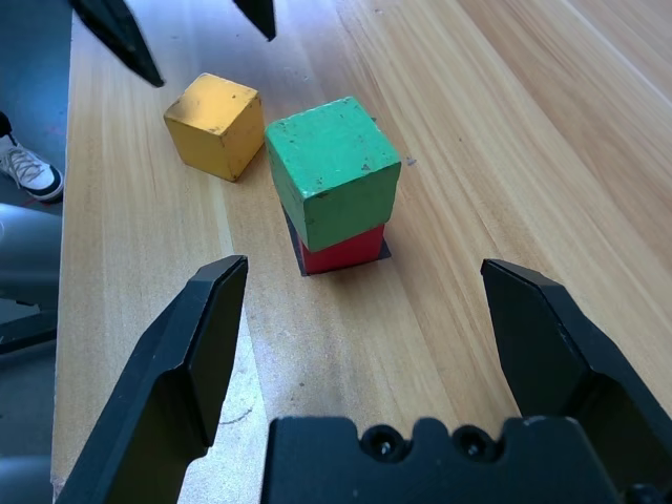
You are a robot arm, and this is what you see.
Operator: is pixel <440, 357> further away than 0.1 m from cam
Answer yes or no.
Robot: Yes
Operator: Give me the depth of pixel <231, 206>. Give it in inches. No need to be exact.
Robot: About 9 in from the camera.
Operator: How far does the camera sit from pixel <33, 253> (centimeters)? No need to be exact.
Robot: Roughly 41 cm.
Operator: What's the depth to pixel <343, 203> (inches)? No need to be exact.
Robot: 6 in, roughly.
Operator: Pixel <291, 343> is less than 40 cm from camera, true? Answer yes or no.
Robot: Yes
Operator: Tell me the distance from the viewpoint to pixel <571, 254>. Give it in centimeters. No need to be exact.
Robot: 22 cm, roughly.
